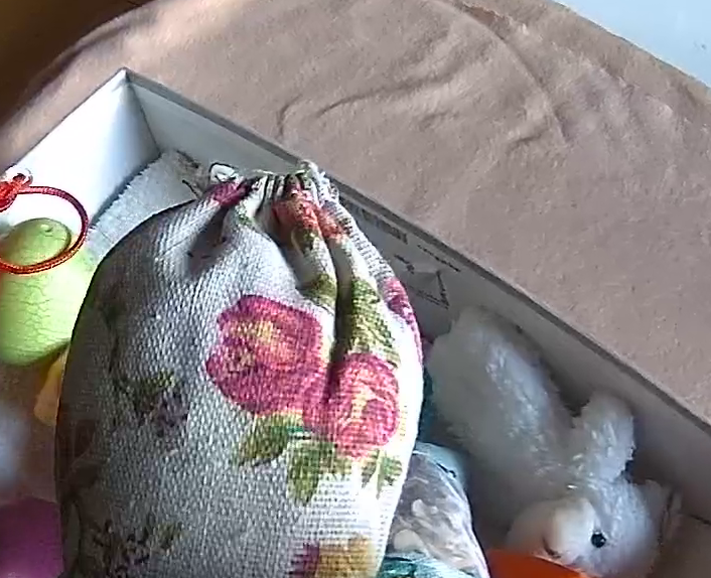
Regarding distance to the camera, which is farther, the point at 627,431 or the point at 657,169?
the point at 657,169

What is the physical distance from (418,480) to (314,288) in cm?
11.7

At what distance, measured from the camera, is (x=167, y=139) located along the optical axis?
31.7cm

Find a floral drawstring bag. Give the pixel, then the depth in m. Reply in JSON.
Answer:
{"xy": [248, 455], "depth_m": 0.103}

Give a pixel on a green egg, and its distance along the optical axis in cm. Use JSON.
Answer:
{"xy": [31, 304], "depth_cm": 25.3}

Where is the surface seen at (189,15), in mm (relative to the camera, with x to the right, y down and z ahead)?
(-101, -182, 462)

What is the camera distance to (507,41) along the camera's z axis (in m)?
0.449

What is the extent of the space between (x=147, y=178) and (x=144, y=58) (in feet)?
0.534

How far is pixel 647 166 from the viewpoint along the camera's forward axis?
1.314ft

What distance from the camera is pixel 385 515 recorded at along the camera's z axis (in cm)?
11.0

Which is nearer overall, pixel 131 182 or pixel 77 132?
pixel 77 132

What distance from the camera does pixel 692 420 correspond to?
21.4cm

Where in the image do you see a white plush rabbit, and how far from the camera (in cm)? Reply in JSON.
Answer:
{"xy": [560, 445], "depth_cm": 23.8}

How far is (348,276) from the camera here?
12.0cm

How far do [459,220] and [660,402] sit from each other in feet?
0.599

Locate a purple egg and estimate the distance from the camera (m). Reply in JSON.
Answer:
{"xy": [6, 556], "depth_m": 0.222}

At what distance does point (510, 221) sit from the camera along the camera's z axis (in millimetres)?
384

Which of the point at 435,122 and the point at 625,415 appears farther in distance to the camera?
the point at 435,122

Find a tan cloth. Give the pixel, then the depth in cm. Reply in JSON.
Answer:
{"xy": [560, 133], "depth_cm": 41.2}

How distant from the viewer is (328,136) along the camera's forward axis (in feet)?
1.358

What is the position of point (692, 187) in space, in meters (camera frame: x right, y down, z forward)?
(0.192, -0.062, 0.394)

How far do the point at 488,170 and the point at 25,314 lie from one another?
0.252m
